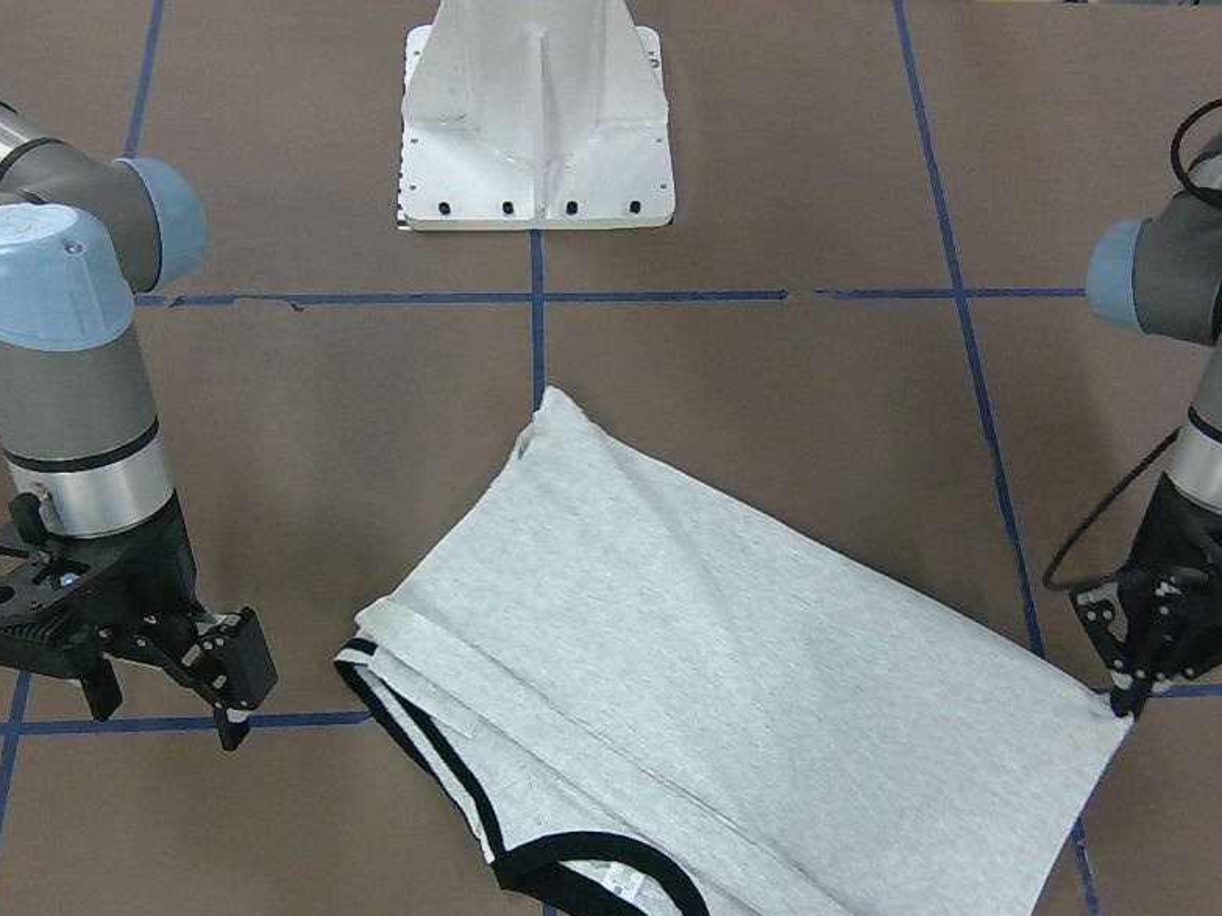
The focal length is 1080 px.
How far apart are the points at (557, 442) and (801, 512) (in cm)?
21.5
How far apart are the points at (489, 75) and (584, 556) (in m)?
0.455
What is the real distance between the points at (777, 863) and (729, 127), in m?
0.739
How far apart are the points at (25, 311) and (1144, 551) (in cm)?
65.0
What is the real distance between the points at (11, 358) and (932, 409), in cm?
73.6
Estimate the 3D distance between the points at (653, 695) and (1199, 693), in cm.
44.2
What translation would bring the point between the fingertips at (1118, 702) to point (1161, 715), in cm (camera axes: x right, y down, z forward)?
6.6, 1.8, 6.8
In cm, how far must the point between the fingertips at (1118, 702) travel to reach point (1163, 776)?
10.5
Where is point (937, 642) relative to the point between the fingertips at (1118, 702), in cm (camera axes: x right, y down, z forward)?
-11.8, -4.1, 4.5
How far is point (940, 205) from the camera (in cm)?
106.9
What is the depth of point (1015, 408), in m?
0.973
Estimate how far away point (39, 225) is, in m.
0.490
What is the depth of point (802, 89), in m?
1.125
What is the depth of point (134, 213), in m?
0.631
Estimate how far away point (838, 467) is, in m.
0.936
